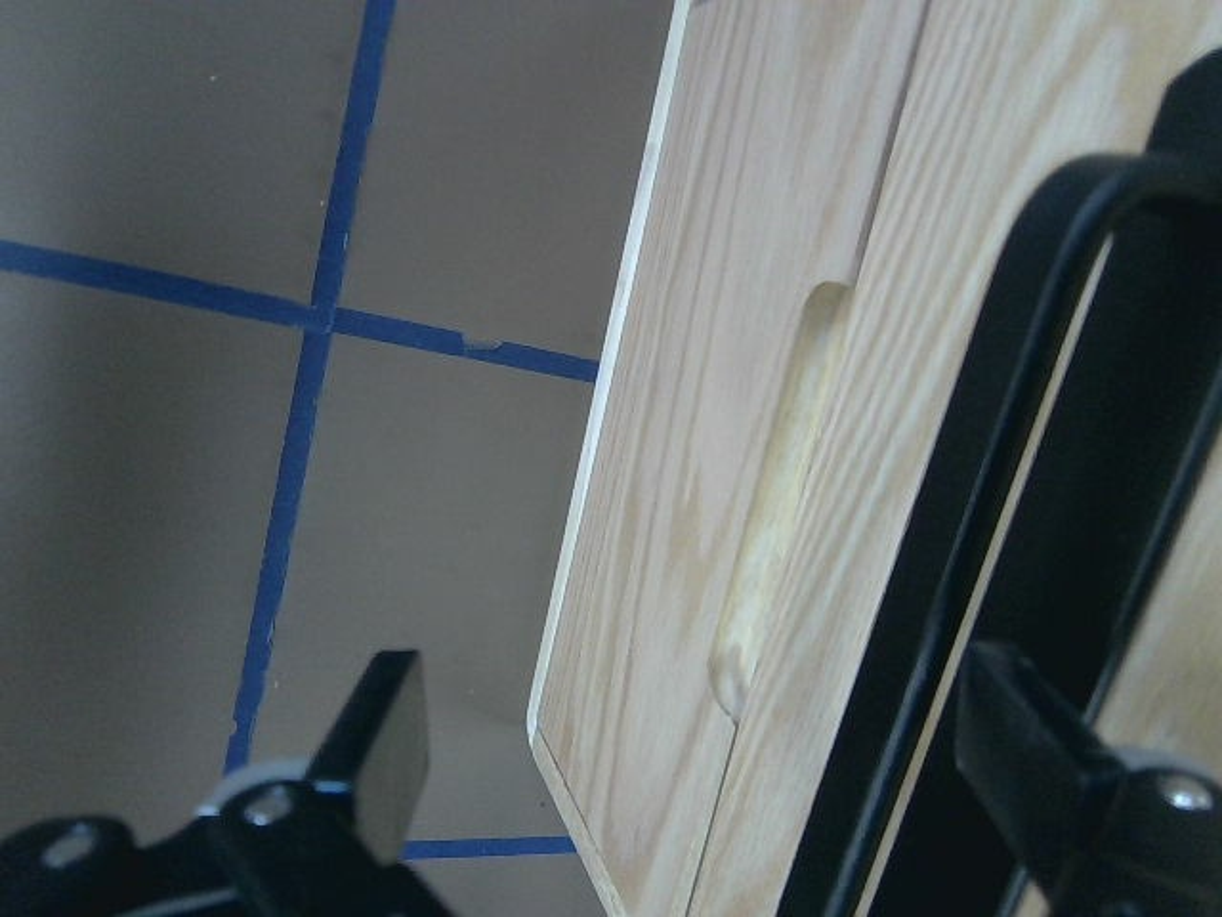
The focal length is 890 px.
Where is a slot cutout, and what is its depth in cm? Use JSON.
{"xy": [776, 518], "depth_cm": 24.4}
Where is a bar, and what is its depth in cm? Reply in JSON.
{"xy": [969, 495], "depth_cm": 12.6}
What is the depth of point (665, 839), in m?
0.274
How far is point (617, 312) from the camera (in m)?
0.367
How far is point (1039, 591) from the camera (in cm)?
13.8
